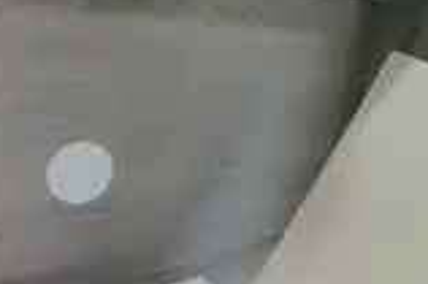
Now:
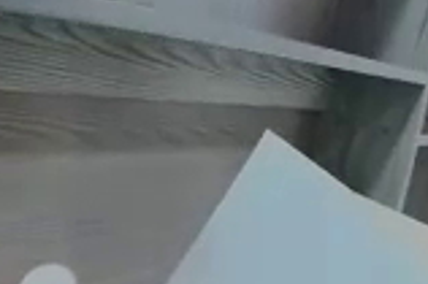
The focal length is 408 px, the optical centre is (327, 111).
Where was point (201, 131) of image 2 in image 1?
[256, 6]
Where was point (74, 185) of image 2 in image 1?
[115, 50]
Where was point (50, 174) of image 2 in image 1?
[88, 34]
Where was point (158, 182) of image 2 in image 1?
[208, 58]
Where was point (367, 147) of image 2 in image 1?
out of view
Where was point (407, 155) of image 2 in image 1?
out of view
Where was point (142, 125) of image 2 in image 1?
out of view
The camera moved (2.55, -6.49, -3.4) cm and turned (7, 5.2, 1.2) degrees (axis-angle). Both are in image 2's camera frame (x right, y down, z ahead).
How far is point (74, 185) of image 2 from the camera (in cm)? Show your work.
In image 1: (115, 50)
Lens distortion: too large to triangulate
Depth by eye ≈ 28.4 cm
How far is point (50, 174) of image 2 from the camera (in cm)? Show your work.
In image 1: (88, 34)
Lens distortion: too large to triangulate
Depth by eye ≈ 26.7 cm
